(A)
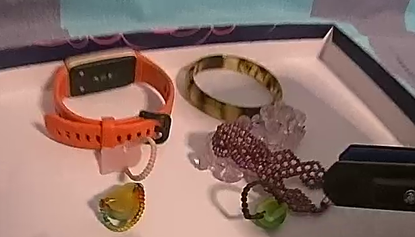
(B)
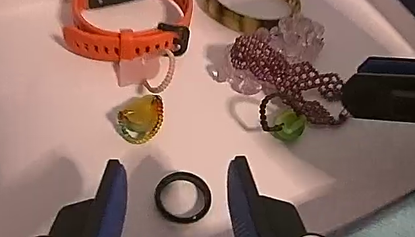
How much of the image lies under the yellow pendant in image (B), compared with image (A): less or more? more
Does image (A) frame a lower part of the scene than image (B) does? no
